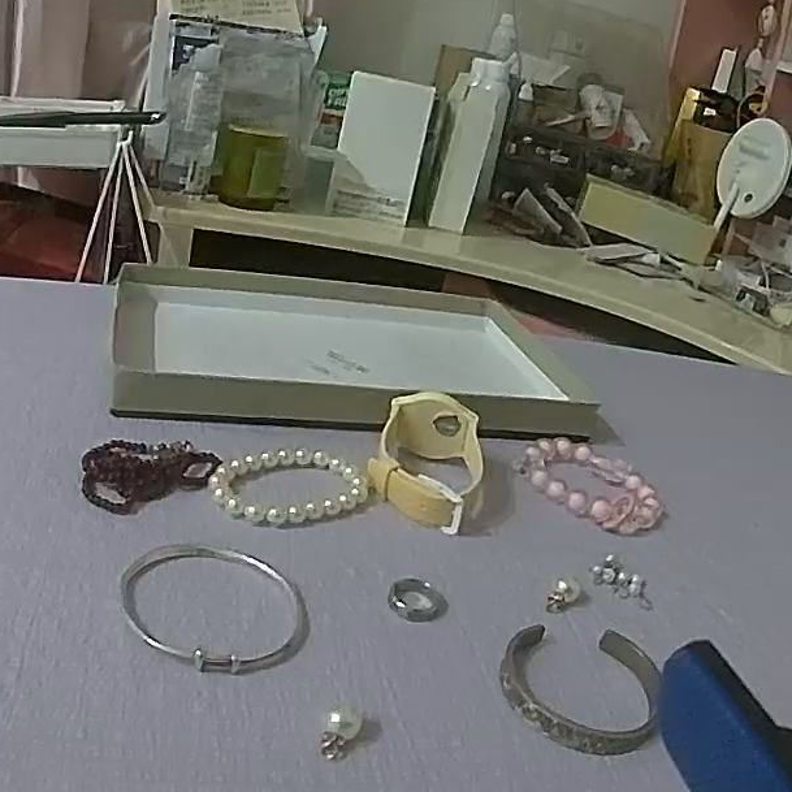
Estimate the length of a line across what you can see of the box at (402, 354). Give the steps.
Actual size ≈ 30.9 cm
Edges: (111, 339), (559, 363)
Size in pixels = √((559 - 111)² + (363 - 339)²) = 449 px
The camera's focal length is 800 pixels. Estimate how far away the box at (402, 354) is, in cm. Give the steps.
Depth = focal length × actual size / size in pixels = 800 × 30.9 / 449 = 55.1 cm
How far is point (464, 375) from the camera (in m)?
0.555
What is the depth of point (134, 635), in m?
0.279
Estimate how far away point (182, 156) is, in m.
0.895
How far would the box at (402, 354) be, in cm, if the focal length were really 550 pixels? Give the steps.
Depth = focal length × actual size / size in pixels = 550 × 30.9 / 449 = 37.9 cm
